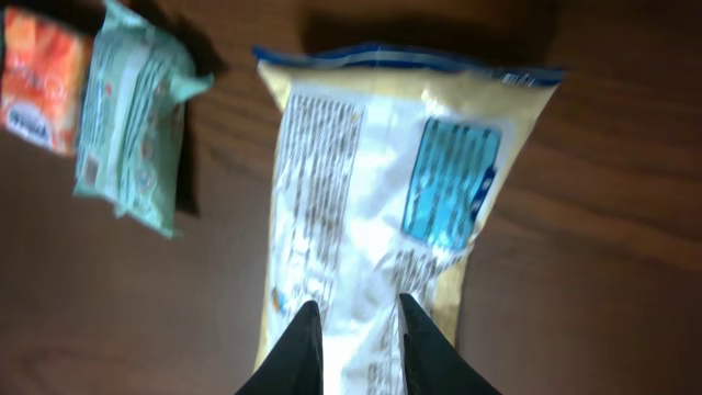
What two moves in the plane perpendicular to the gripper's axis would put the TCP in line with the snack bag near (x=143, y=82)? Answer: You'd move 11.0 centimetres left and 4.8 centimetres up.
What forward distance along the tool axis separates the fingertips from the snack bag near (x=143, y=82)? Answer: Approx. 12.5 centimetres.
